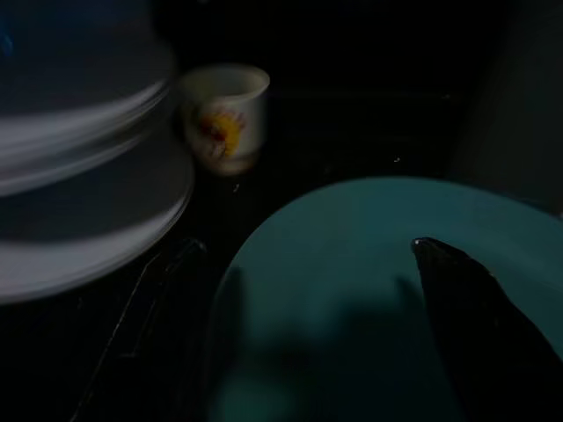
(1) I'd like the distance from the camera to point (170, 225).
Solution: It's 28.9 cm away.
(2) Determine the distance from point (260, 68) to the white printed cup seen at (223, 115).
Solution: Straight line: 11.1 cm.
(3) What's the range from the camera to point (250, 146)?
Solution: It's about 34.4 cm away.
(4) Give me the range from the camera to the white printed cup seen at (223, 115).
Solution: Estimated at 31.4 cm.
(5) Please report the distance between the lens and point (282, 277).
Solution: 15.8 cm, roughly.
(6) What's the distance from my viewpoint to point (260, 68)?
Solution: Approximately 39.2 cm.
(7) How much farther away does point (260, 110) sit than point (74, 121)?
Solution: Point (260, 110) sits 14.5 cm further back.
